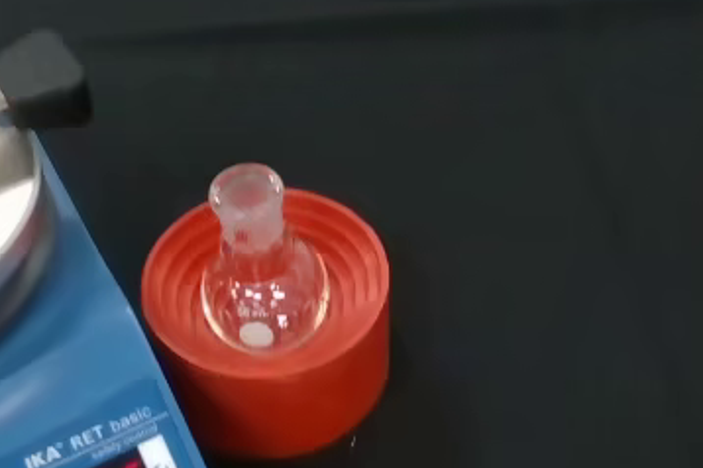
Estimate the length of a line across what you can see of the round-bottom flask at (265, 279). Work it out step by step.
True span ≈ 6.9 cm
Opposite edges: (265, 166), (265, 351)
Span in the image = 351 − 166 = 185 px
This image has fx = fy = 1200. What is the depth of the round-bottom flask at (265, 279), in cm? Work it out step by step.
Depth = focal length × true span / span in the image = 1200 × 6.9 / 185 = 44.8 cm
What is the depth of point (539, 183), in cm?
55.4
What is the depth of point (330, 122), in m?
0.591
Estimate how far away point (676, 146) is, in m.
0.571
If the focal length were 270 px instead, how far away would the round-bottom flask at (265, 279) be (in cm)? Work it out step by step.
Depth = focal length × true span / span in the image = 270 × 6.9 / 185 = 10.1 cm
